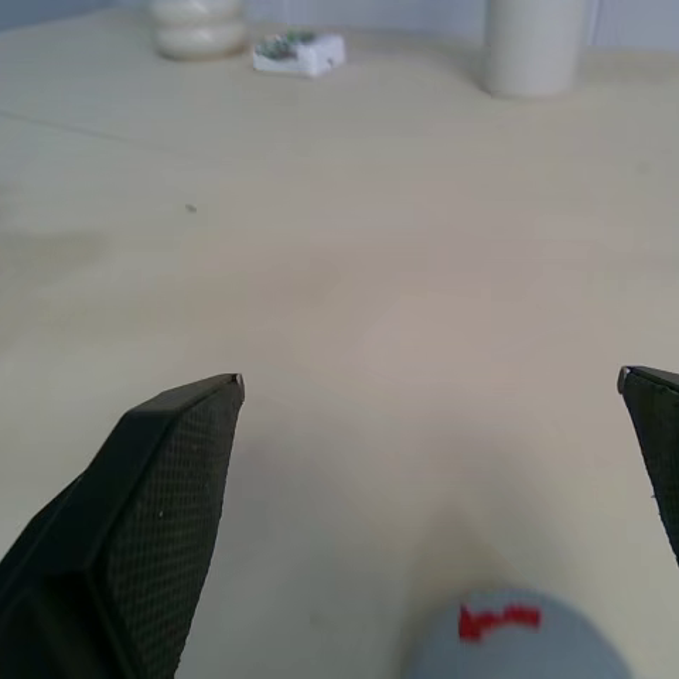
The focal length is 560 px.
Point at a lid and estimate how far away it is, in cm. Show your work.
Location: (521, 640)
Endpoints: (418, 633), (601, 633)
Span in pixels = 601 - 418 = 183 px
Physical span: about 4.3 cm
Depth = focal length * physical span / span in pixels = 560 * 4.3 / 183 = 13.2 cm
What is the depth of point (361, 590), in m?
0.143
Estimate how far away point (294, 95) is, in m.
0.490
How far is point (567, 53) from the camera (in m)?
0.452
